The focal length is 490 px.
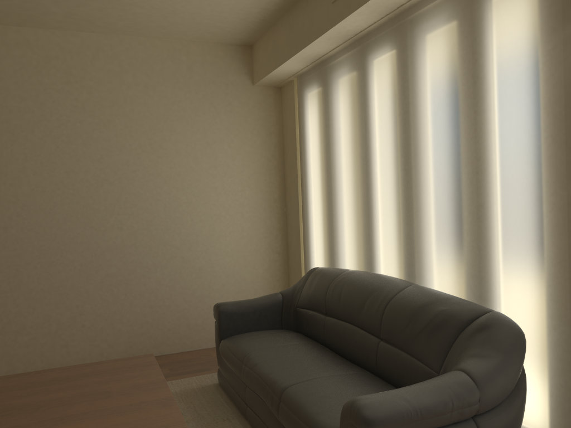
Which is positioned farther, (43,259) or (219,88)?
(219,88)

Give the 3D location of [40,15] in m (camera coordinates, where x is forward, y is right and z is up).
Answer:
(4.00, -1.98, 1.61)

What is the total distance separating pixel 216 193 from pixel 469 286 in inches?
111

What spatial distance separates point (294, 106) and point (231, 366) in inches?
102

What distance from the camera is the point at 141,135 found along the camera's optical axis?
4.62m

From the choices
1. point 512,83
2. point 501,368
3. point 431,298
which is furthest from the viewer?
point 431,298

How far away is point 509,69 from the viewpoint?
7.81 ft

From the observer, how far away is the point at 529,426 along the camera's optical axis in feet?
7.78

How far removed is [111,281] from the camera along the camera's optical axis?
14.9 feet

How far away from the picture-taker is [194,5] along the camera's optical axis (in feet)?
12.9

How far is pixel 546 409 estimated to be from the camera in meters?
2.28

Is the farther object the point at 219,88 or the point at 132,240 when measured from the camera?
the point at 219,88

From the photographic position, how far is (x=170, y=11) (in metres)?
4.03

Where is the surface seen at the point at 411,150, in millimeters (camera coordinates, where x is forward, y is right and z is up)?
(3122, 794, 400)

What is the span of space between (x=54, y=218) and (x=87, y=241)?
0.34m

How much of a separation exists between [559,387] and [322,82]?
9.55 feet

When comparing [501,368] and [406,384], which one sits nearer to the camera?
[501,368]

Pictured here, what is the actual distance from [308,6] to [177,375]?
10.3 feet

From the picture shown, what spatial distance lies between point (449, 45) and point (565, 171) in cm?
102

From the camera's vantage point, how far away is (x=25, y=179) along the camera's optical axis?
4.26 meters

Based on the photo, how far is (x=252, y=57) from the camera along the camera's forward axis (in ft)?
16.4

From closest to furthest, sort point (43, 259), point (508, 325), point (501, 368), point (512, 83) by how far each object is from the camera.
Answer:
1. point (501, 368)
2. point (508, 325)
3. point (512, 83)
4. point (43, 259)

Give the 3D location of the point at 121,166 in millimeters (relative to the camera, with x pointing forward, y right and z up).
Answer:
(4552, -1512, 439)
